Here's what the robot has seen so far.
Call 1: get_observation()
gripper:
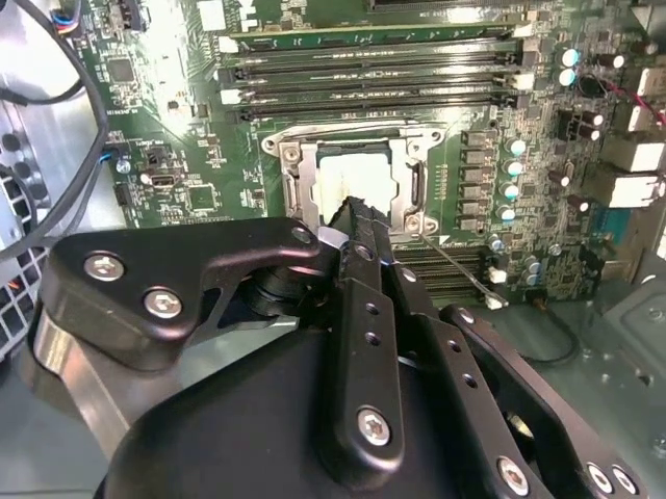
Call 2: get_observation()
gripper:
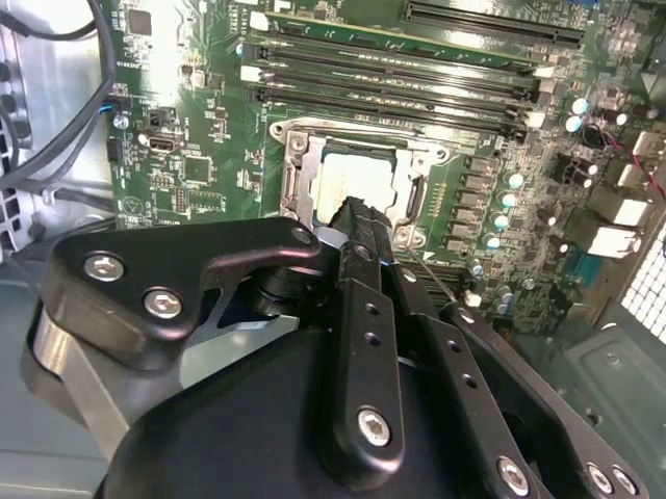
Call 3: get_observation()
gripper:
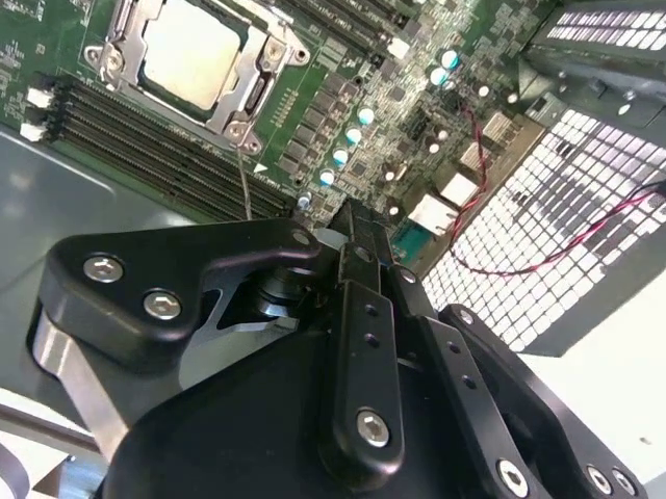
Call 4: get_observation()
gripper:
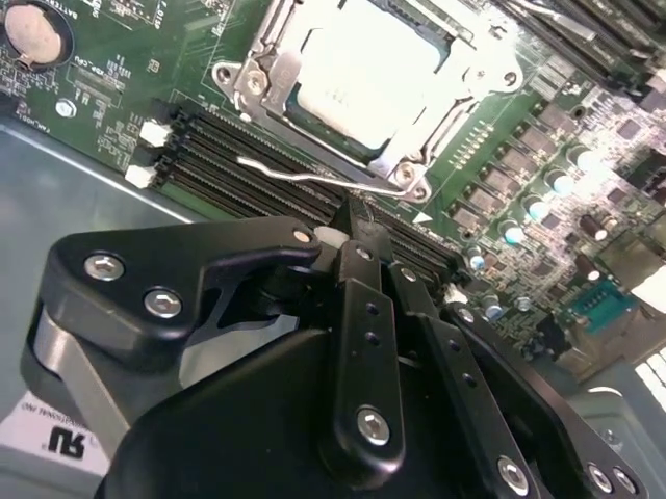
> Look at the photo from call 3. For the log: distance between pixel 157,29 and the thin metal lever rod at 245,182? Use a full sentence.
As the crow flies, pixel 157,29 to the thin metal lever rod at 245,182 is 8.8cm.
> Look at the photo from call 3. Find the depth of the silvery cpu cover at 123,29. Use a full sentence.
The distance between the lens and the silvery cpu cover at 123,29 is 20.3cm.
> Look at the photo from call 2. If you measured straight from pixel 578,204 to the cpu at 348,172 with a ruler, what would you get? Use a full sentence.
The distance separating pixel 578,204 and the cpu at 348,172 is roughly 14.3cm.
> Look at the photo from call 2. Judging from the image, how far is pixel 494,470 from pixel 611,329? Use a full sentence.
The actual distance between pixel 494,470 and pixel 611,329 is close to 22.2cm.
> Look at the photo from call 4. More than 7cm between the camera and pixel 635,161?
yes
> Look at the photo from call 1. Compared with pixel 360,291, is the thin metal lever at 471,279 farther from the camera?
yes
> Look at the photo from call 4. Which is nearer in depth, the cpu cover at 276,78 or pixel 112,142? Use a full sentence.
Comparing the cpu cover at 276,78 and pixel 112,142, the smaller distance from the camera belongs to the cpu cover at 276,78.
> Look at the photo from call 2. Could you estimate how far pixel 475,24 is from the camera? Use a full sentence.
The scene depth at pixel 475,24 is 20.1cm.
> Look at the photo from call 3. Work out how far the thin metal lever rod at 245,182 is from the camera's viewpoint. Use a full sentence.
From the look of it, the thin metal lever rod at 245,182 is 24.4cm from the camera.
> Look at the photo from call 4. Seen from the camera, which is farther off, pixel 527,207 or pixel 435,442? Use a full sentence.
Comparing pixel 527,207 with pixel 435,442, the object at greater depth is pixel 527,207.
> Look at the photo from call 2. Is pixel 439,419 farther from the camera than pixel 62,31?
no
